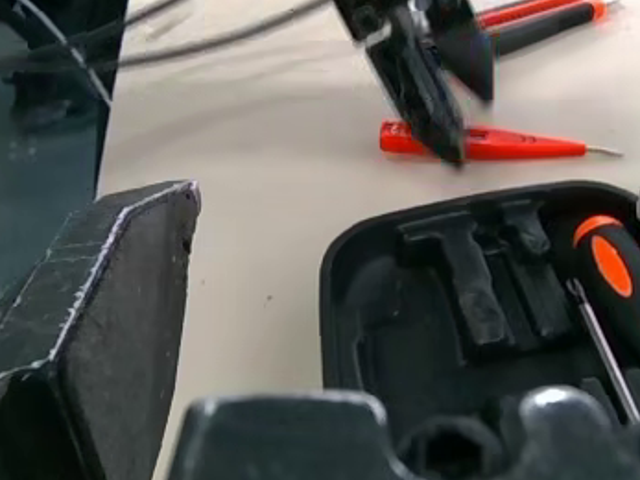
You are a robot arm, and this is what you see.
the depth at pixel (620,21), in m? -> 0.450
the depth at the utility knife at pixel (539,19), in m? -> 0.435
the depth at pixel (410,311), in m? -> 0.293
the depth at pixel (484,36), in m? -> 0.367
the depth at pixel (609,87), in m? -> 0.400
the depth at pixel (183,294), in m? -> 0.099
